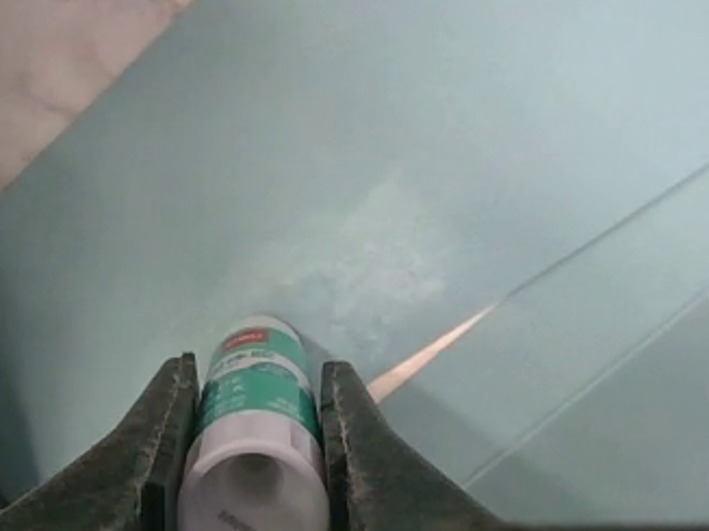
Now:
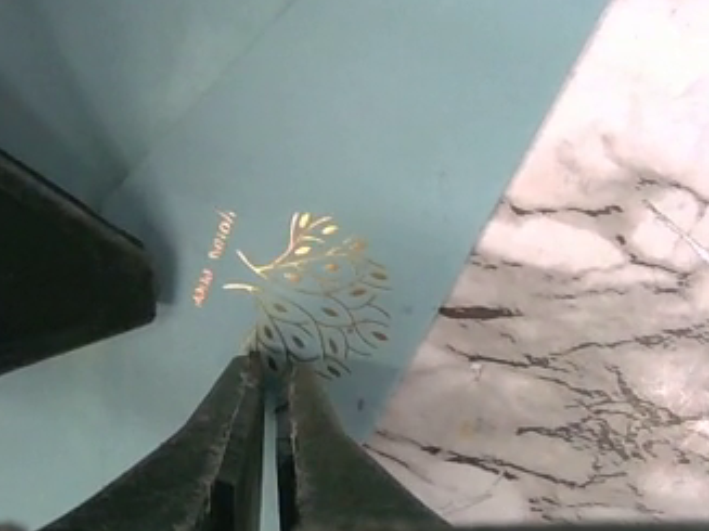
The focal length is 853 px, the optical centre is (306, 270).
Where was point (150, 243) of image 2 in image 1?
moved
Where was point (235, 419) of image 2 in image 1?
on the gripper
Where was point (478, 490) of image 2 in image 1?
out of view
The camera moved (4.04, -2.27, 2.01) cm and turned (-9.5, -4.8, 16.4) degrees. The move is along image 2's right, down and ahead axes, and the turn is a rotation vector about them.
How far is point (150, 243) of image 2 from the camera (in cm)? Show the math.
Same point in image 1: it moved, so can't triangulate
Estimated depth ≈ 15.0 cm
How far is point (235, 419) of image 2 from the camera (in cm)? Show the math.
Same point in image 1: it moves with the camera, so can't triangulate
Estimated depth ≈ 11.4 cm
